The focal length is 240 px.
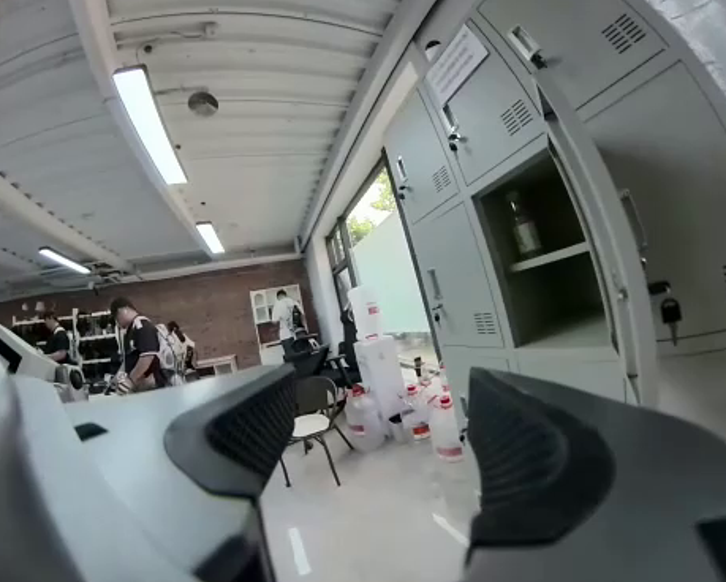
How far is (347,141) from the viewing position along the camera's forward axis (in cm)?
198.8

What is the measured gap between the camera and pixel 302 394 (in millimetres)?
1862

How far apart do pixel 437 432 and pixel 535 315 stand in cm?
101.5

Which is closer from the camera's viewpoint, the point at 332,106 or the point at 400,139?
the point at 400,139

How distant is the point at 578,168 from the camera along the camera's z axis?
0.759ft

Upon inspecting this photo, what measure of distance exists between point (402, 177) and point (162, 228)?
3.875m

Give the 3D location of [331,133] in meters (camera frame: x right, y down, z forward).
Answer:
(-0.337, -1.566, 2.071)

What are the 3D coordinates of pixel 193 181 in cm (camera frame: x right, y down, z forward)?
(-193.5, -117.0, 220.9)

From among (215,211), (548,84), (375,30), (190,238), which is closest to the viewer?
(548,84)

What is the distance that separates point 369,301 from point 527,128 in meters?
1.773

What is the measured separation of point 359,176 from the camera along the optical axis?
8.242 feet

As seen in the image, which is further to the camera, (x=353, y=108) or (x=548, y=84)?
(x=353, y=108)

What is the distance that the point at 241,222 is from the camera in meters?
3.527

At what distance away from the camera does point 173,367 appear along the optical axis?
69.70 inches

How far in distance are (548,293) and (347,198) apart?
2.820 m

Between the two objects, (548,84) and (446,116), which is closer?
(548,84)

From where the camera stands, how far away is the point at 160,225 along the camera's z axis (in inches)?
112.09

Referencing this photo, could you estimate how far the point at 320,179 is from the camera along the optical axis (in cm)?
285.5

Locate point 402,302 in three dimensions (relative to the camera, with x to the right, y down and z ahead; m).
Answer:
(0.419, 0.131, 2.527)

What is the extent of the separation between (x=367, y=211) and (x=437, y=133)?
2325 millimetres

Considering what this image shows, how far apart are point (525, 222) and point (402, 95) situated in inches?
60.79

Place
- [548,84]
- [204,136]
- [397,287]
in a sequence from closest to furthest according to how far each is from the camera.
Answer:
1. [548,84]
2. [204,136]
3. [397,287]

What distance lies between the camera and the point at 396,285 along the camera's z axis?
2561mm
